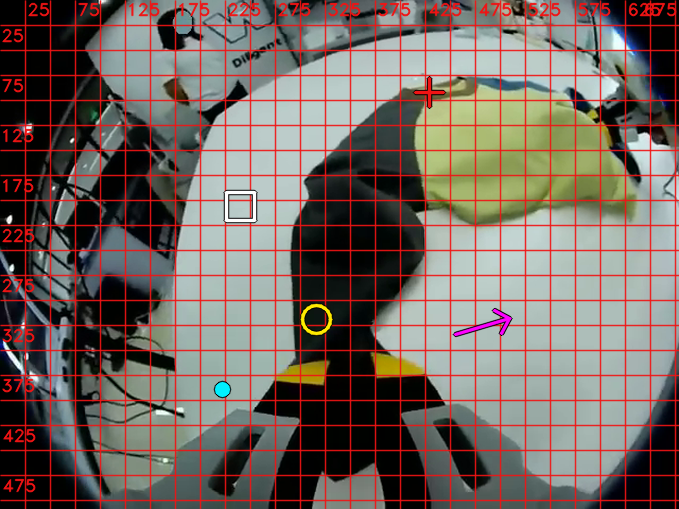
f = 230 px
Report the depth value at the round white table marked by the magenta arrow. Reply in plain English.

The depth is 10.6 cm.

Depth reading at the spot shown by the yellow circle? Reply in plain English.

Close to 13.5 cm.

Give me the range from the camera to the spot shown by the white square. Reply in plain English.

Roughly 24.7 cm from the viewpoint.

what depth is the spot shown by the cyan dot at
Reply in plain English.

Around 14.2 cm.

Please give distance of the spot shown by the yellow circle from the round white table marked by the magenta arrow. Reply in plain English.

Roughly 12.1 cm in a straight line.

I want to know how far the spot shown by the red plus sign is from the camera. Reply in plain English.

Around 23.5 cm.

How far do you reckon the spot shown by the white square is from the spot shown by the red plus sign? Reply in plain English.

Estimated: 29.2 cm.

